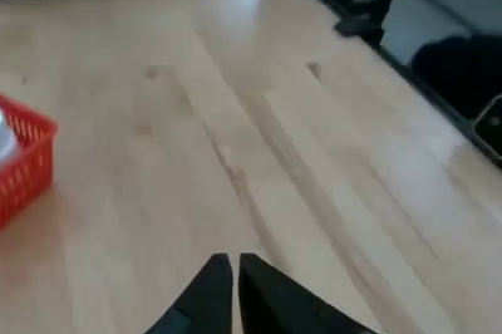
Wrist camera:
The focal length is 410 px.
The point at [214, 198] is 0 cm above the table.
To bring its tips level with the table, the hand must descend 16 cm.
